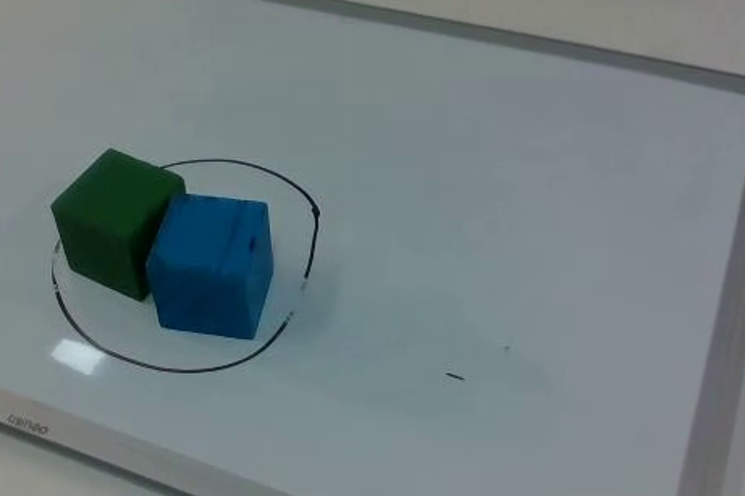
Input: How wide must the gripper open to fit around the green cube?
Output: Approximately 5.4 cm.
